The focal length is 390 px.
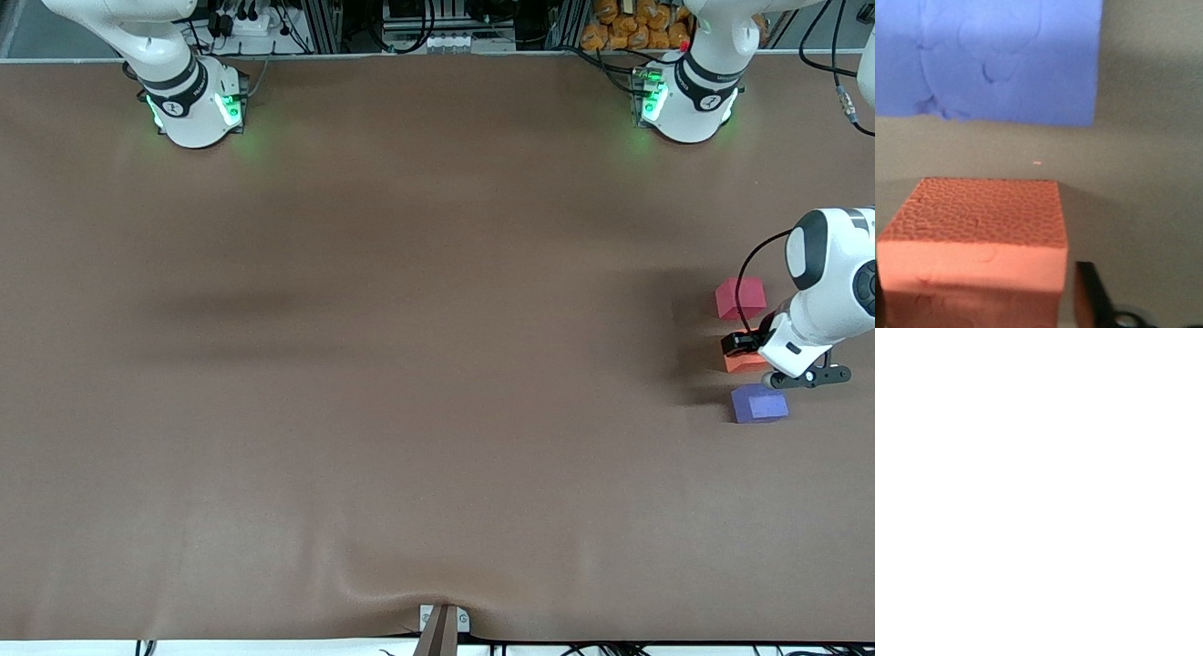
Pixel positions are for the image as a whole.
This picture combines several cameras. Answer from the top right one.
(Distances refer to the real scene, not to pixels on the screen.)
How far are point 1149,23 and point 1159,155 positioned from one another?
56 millimetres

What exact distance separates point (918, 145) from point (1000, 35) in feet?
0.274

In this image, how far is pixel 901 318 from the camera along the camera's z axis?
128mm

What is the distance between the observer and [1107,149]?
6.75 inches

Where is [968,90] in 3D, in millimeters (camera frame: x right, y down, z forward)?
(-19, -20, 105)

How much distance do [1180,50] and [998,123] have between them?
8.0 centimetres

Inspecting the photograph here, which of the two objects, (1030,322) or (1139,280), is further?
(1139,280)

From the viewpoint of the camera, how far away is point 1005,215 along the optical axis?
5.50 inches

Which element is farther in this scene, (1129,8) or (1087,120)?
(1129,8)

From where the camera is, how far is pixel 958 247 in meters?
0.120

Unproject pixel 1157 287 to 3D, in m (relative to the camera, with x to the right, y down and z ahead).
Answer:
(0.056, 0.058, 0.192)

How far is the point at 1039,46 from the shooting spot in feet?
0.335

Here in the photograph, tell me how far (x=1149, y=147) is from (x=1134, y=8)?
5.8 cm

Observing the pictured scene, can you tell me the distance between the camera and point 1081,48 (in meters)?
0.103

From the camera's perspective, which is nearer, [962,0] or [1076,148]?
[962,0]

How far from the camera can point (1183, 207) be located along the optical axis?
18.0 centimetres

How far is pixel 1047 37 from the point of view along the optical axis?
10.2 centimetres
